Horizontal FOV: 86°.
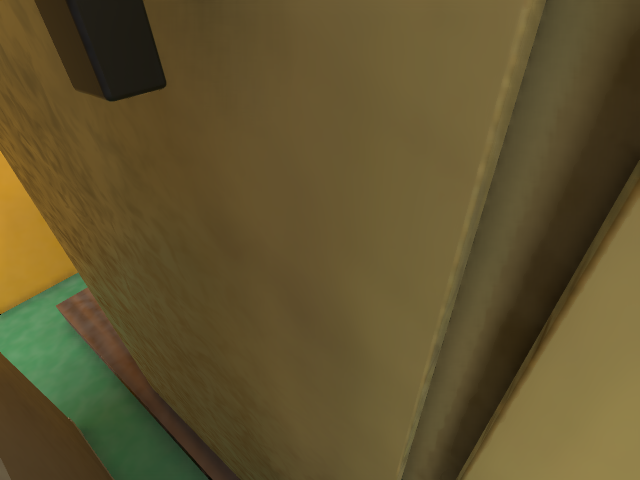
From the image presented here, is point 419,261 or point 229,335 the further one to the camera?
point 229,335

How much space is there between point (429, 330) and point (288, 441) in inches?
11.19

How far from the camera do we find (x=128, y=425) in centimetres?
95.9

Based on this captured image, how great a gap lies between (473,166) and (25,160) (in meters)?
0.56

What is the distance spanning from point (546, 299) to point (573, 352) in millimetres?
24

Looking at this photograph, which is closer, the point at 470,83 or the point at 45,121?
the point at 470,83

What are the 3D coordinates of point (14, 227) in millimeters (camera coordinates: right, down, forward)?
(-1098, -45, 1238)

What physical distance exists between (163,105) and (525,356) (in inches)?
7.91

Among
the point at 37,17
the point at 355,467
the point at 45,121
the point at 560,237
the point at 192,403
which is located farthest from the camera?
the point at 192,403

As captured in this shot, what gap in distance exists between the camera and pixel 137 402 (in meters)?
1.01

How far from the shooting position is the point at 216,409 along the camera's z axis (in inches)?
20.07

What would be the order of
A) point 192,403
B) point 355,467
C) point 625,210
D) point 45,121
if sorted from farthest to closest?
point 192,403 → point 45,121 → point 355,467 → point 625,210

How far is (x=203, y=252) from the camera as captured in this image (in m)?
0.24

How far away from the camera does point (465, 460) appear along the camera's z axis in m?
0.21

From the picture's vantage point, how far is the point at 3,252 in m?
1.24

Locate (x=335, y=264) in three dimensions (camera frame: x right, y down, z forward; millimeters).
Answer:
(7, 11, 151)

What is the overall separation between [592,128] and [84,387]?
1.34m

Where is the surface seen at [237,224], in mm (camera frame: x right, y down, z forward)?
(-45, -8, 187)

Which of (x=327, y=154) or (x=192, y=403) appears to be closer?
(x=327, y=154)

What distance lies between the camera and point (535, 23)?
77 mm

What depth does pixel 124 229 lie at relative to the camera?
0.33 m

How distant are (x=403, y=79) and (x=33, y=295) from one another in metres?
1.74

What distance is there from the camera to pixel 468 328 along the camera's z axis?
5.97 inches
